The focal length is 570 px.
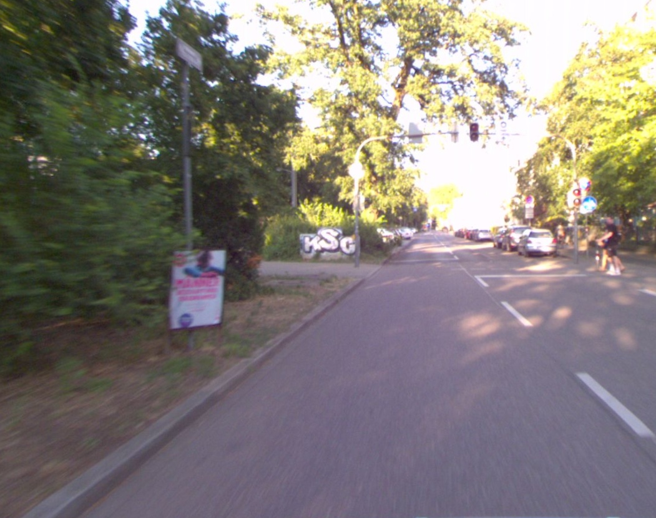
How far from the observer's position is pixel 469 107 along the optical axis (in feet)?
107

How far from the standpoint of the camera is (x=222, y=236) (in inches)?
468

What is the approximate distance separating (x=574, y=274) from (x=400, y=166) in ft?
59.8

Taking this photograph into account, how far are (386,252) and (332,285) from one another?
1326cm

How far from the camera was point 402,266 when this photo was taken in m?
24.7

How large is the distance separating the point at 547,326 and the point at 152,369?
5.98 m

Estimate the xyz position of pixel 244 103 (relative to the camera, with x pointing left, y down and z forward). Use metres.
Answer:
(1.37, -2.75, 10.33)

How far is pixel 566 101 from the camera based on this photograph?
108ft

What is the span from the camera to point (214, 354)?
22.3 ft

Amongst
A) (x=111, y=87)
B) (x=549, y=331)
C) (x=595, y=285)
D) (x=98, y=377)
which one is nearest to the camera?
(x=98, y=377)

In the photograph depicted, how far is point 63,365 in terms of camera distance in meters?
6.74

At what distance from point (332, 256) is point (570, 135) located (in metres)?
15.8

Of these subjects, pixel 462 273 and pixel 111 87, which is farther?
pixel 462 273

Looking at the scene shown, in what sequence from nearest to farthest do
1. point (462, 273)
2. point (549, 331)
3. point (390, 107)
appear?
point (549, 331), point (462, 273), point (390, 107)

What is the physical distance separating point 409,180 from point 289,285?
19.5 m

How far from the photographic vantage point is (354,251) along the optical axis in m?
26.4

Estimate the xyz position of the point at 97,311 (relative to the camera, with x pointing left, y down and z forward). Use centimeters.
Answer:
(194, 45, 542)

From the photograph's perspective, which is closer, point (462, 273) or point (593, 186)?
point (462, 273)

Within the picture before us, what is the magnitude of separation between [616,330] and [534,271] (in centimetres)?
1195

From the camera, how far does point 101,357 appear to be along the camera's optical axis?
278 inches

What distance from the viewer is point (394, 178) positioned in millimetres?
34953

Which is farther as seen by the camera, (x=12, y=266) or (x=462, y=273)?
(x=462, y=273)

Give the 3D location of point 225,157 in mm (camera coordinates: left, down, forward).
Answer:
(1858, -1982, 11448)
